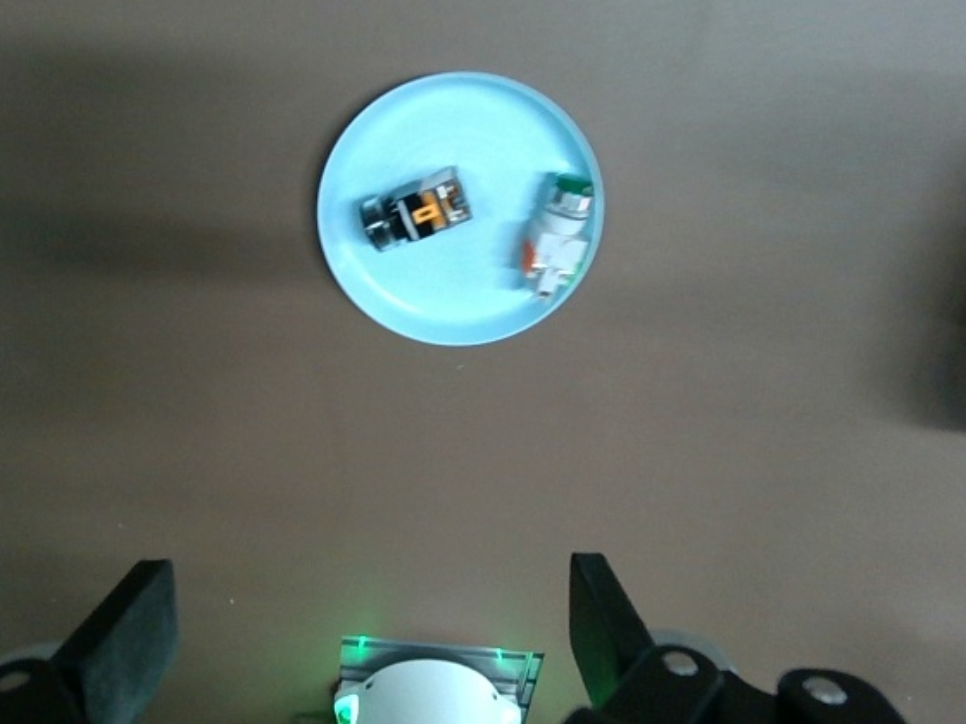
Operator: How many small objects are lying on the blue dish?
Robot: Two objects
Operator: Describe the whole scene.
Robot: A light blue plate sits on a plain brownish surface, holding a dark item with an orange part and a whitish item with a green end. Black gripper fingers reach in from the bottom corners, with a white rounded device glowing green between them.
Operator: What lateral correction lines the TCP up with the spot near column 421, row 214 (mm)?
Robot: Right by 11 millimeters.
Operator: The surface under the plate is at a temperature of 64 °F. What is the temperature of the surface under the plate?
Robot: 64 °F
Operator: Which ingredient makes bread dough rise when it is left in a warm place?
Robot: Yeast
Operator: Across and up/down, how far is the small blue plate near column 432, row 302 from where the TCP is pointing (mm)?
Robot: Right by 18 millimeters, then up by 45 millimeters.
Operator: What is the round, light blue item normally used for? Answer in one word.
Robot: Serving
